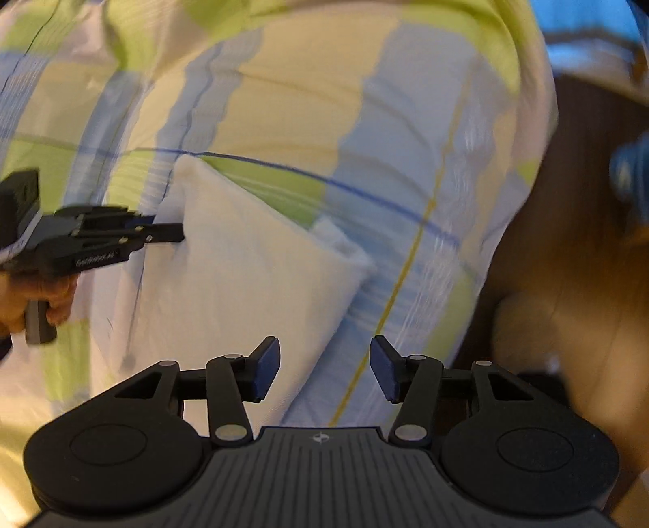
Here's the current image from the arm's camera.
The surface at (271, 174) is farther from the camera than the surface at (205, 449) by 0.162 metres.
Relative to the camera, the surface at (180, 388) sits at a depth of 0.081 metres.
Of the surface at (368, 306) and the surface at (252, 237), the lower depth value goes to the surface at (368, 306).
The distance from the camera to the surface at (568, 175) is 0.403 metres.
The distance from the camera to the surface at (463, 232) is 0.193 metres.
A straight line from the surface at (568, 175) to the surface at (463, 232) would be 0.446 metres long.
